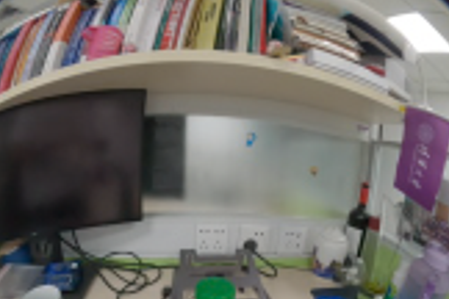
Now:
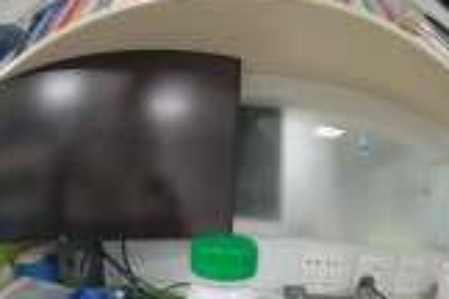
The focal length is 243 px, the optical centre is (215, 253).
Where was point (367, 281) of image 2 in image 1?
[249, 243]
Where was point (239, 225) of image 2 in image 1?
[150, 205]
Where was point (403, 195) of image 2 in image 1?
[289, 174]
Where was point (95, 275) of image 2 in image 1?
[56, 253]
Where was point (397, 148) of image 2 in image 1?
[286, 136]
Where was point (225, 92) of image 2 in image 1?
[134, 116]
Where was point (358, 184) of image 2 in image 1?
[244, 169]
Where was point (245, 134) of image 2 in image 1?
[153, 139]
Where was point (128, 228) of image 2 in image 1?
[75, 220]
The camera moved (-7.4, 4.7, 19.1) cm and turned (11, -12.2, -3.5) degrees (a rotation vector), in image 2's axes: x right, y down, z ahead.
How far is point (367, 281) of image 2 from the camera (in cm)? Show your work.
Same point in image 1: (249, 243)
Lens distortion: too large to triangulate
Depth by eye: about 41.6 cm
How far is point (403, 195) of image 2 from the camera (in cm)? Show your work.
Same point in image 1: (289, 174)
Lens distortion: too large to triangulate
Depth by eye: about 40.2 cm
